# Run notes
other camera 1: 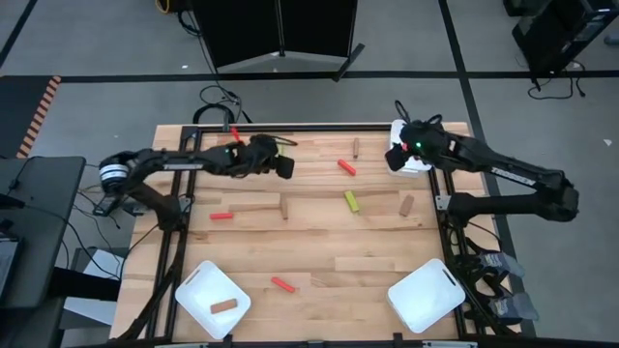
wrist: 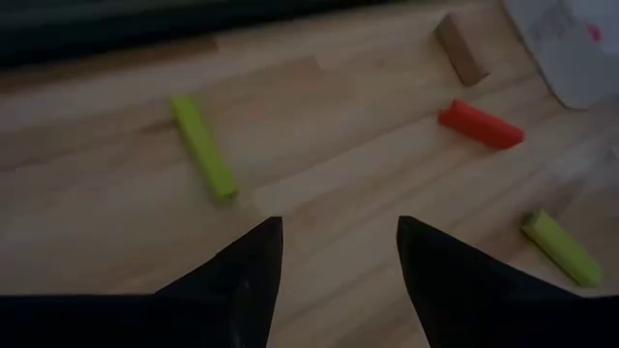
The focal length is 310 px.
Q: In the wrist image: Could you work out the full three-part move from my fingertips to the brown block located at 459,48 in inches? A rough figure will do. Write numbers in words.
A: Five inches to the right / three inches up / ten inches forward.
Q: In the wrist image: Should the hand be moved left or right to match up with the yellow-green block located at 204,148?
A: Left.
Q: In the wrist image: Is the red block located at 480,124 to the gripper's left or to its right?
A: Right.
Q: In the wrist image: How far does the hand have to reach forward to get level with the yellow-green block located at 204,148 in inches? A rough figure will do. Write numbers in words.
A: Four inches.
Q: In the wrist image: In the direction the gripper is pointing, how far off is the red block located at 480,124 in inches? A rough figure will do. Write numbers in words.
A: Seven inches.
